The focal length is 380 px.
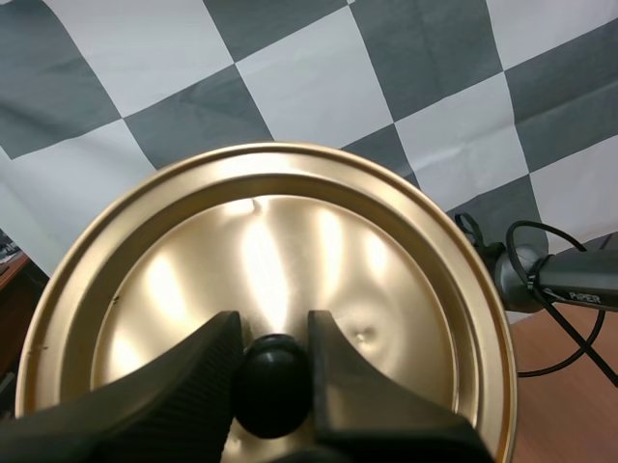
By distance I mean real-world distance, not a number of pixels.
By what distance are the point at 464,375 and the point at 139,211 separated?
13.8 cm

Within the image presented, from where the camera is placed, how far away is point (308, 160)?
147 millimetres

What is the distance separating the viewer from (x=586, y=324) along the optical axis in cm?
57.5

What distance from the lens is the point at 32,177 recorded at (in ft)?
1.603

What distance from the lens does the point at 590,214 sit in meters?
0.580

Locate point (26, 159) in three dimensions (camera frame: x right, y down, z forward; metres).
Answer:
(-0.373, -0.092, 0.479)

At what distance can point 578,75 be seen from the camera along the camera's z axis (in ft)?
1.629

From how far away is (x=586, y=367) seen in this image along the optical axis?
524mm

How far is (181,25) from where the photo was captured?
453 mm

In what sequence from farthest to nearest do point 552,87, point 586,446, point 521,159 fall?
point 521,159 > point 552,87 > point 586,446

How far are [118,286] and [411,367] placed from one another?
0.118 meters

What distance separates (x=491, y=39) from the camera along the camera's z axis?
478 mm

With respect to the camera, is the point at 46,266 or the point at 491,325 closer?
the point at 491,325

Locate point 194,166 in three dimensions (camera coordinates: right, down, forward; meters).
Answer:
(-0.047, -0.025, 0.145)

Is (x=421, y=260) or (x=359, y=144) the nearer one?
(x=421, y=260)

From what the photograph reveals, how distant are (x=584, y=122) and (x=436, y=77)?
0.227 metres

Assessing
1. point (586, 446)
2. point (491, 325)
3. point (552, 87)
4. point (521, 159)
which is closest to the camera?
point (491, 325)

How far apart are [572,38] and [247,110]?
0.427m

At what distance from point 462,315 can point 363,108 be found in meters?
0.417

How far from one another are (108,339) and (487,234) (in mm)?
568

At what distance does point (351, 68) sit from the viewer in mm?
486

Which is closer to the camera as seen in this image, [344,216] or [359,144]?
[344,216]

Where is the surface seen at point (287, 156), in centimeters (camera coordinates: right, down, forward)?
(-1.1, -2.9, 14.6)
